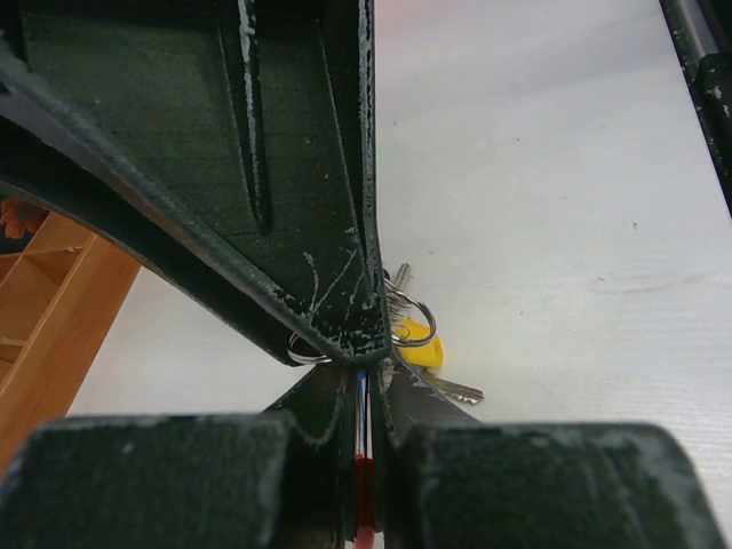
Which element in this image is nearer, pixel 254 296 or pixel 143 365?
pixel 254 296

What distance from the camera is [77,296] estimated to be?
1.114 feet

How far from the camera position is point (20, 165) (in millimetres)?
93

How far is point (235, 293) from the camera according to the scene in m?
0.113

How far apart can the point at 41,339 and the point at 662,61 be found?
0.480 metres

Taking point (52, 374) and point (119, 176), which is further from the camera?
point (52, 374)

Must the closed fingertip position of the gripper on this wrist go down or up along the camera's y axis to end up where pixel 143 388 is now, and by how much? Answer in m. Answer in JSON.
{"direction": "down", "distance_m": 0.062}

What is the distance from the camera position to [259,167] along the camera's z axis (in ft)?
0.269

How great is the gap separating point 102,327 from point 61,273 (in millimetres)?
89

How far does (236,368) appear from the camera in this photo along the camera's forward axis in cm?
29.2

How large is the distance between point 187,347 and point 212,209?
0.889 feet

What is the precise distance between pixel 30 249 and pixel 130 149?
1.343ft

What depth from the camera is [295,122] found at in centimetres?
8.6

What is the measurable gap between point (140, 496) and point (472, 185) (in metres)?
0.299

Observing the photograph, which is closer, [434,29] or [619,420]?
[619,420]

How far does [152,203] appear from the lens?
7.1 cm

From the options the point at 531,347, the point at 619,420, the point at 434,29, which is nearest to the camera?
the point at 619,420

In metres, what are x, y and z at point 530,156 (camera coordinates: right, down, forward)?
(0.107, -0.080, 0.303)

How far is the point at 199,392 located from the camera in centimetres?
29.2

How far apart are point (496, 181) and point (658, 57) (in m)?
0.149

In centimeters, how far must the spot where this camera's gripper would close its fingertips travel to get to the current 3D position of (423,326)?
10.9

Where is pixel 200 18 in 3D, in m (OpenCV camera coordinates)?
(-0.031, -0.045, 0.078)

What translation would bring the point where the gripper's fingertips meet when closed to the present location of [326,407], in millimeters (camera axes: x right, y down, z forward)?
(-6, 5, -68)

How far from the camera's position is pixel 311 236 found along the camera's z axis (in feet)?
0.287

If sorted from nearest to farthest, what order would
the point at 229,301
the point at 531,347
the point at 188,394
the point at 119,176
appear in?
the point at 119,176
the point at 229,301
the point at 531,347
the point at 188,394

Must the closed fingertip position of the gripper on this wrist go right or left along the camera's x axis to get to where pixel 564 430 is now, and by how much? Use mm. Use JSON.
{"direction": "right", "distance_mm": 17}

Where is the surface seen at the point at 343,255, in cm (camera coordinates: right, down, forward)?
(-0.6, -0.4, 9.1)
